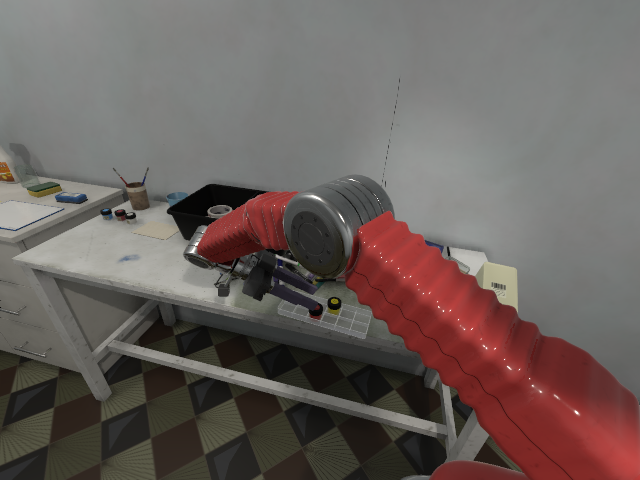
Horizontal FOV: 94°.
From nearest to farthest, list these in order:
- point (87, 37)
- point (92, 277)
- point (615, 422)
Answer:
point (615, 422)
point (92, 277)
point (87, 37)

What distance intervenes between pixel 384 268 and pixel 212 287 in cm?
69.3

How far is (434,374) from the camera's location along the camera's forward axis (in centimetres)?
140.9

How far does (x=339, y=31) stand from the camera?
88.9cm

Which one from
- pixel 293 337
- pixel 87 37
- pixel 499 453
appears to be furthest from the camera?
pixel 293 337

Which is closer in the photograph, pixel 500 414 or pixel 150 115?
pixel 500 414

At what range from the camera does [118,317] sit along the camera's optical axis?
58.05 inches

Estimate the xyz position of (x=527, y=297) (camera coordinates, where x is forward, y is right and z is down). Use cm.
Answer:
(116.9, 80.7, 22.4)

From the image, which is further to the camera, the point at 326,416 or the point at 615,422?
the point at 326,416

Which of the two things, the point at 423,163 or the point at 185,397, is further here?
the point at 185,397

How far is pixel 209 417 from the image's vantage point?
1296 mm

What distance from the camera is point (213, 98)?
1075mm

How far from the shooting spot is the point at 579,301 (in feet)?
3.70

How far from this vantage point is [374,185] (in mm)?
360

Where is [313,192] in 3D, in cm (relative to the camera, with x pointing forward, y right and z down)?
(32.1, -0.7, -5.1)

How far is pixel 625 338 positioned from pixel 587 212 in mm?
592

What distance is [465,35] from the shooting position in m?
0.83

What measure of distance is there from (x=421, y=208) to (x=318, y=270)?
84.2cm

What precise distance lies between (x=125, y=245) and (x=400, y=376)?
135.2 centimetres

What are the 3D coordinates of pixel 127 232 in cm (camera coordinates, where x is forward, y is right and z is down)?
(110.8, -71.0, -2.8)

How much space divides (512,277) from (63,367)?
6.387 ft

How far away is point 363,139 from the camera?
1.02 meters

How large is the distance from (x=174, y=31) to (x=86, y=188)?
81.0 cm
